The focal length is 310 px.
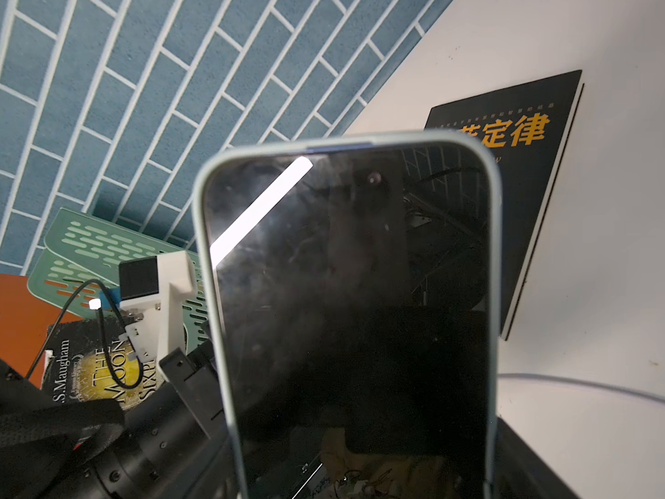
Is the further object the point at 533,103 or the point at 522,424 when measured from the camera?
the point at 533,103

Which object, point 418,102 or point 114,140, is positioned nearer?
point 418,102

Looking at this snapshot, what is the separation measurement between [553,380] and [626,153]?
157 mm

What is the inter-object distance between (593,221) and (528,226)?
0.131 ft

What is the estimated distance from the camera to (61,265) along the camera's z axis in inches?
19.66

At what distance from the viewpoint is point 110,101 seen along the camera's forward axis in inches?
17.76

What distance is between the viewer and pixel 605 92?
225mm

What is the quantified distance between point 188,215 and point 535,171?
1.849 feet

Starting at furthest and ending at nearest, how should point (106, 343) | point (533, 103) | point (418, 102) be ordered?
1. point (106, 343)
2. point (418, 102)
3. point (533, 103)

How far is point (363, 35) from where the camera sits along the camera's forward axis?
450 millimetres

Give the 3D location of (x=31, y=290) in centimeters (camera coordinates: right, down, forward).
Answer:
(-42.2, 5.5, 46.3)

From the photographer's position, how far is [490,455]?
0.08m

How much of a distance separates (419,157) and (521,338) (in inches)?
7.90

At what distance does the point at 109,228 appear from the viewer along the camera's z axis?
19.85 inches

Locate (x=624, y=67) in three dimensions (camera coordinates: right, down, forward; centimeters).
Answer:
(22.5, -13.1, 22.1)

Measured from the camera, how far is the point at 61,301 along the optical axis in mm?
475

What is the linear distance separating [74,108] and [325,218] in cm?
53.7

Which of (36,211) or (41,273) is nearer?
(41,273)

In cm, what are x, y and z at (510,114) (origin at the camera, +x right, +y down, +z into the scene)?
(16.4, -11.5, 27.0)

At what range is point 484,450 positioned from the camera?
0.08 metres

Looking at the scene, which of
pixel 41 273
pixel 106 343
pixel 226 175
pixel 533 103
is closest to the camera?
pixel 226 175

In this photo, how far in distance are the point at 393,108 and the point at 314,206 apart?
1.337 ft

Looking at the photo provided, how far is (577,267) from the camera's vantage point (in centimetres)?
20.0
